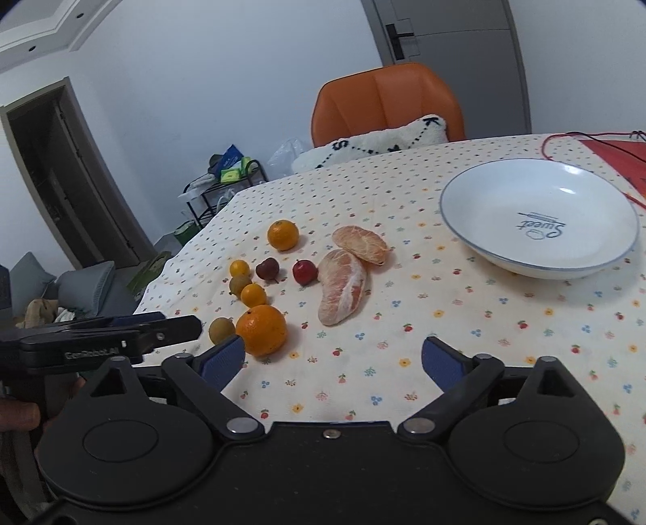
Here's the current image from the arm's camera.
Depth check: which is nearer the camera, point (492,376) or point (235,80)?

That's point (492,376).

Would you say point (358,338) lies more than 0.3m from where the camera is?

nope

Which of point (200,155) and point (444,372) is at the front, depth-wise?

It looks like point (444,372) is nearer.

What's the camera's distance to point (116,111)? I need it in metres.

About 1.872m.

